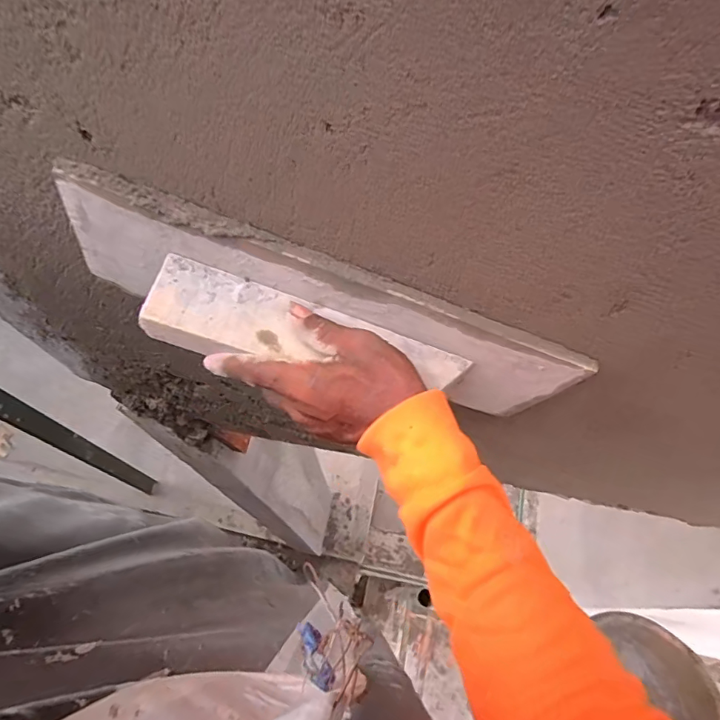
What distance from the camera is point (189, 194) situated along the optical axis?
313 mm

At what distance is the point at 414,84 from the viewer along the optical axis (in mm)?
215

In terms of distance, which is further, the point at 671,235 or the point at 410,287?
the point at 410,287

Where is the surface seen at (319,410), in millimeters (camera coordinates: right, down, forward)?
(-28, 35, 325)

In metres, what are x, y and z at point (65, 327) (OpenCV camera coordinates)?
(-0.356, -0.040, 0.569)

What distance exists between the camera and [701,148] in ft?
0.693

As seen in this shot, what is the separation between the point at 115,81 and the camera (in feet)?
0.825

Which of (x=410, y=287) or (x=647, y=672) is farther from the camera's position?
(x=647, y=672)

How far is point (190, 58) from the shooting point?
22.8cm

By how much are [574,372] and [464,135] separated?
22.5 centimetres

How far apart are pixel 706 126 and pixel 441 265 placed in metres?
0.155

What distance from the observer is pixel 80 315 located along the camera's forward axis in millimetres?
530

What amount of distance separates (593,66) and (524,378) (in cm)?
25.7

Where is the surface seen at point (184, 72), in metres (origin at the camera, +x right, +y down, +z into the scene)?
(-0.088, -0.144, 0.236)

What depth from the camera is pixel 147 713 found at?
157 mm

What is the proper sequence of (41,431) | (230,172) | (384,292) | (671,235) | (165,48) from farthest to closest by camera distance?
(41,431)
(384,292)
(230,172)
(671,235)
(165,48)

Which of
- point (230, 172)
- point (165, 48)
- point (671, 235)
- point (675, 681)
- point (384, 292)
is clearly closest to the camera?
point (165, 48)

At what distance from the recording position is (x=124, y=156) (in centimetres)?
29.7

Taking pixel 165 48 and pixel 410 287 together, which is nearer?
pixel 165 48

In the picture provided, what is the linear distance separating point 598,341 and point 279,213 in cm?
25.3

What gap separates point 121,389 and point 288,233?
54.6cm

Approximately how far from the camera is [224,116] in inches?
10.00
